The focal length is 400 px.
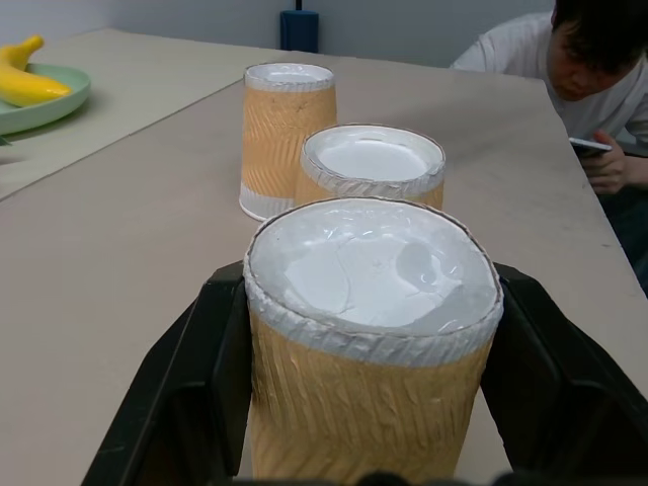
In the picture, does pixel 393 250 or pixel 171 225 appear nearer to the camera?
pixel 393 250

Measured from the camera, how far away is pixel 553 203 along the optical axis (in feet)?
0.943

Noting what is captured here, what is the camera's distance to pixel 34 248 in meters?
0.222

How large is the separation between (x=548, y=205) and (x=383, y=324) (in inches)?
10.54

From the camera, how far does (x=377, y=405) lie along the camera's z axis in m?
0.065

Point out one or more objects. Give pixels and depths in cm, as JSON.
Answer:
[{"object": "person", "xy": [582, 71], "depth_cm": 75.9}, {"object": "held cup", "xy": [374, 305], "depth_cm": 7.3}]

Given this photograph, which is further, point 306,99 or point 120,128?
point 120,128

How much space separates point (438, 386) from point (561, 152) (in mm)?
381

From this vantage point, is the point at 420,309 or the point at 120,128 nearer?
the point at 420,309

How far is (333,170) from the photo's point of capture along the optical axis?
134 mm

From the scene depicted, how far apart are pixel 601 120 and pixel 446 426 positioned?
105.9 cm

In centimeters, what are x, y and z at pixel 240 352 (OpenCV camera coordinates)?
(-1.5, 1.9, 7.2)

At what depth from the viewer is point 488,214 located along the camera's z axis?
0.271 m

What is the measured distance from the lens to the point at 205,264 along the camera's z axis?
21.5cm

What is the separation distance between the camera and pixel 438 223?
0.297 feet

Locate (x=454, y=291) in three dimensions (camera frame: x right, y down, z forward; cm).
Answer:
(2.5, 0.9, 7.7)

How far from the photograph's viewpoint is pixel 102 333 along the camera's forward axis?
17.4cm

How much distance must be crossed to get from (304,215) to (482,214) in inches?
8.31
